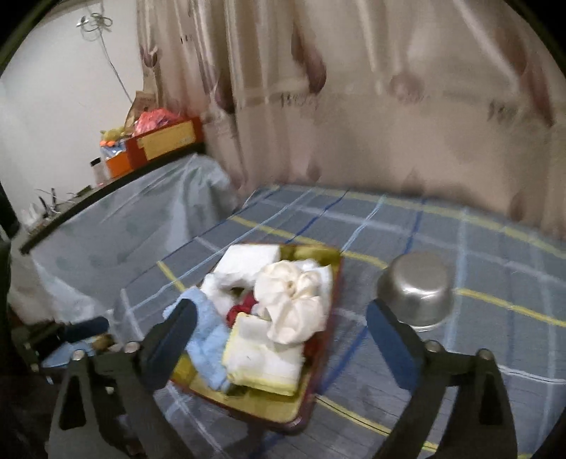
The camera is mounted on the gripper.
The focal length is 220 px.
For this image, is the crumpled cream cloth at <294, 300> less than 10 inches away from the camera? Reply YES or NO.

YES

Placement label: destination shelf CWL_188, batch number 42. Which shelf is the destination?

The destination shelf is CWL_188.

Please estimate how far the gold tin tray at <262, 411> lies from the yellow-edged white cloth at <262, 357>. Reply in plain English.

2.6 inches or so.

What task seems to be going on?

The gripper seems to be sorting or picking up cloths from a tray.

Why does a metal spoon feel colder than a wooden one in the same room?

Metal conducts heat away from your hand faster than wood does.

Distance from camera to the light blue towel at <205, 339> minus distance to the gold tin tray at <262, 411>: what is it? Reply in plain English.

Something like 1.6 inches.

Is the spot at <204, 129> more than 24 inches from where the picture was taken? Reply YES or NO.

YES

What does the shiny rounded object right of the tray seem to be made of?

Metal

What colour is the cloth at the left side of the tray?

Light blue

